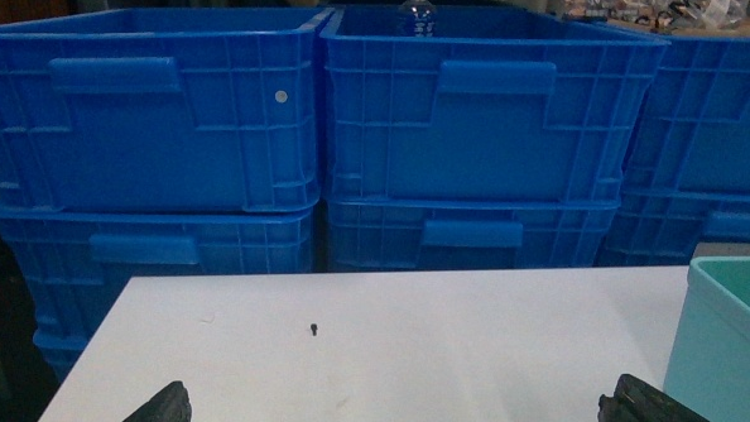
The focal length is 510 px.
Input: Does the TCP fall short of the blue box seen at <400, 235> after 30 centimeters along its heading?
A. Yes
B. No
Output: A
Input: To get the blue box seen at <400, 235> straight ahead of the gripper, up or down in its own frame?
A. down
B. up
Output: A
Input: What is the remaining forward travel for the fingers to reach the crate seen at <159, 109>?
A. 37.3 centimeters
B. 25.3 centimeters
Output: A
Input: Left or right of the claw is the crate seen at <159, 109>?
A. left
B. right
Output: A
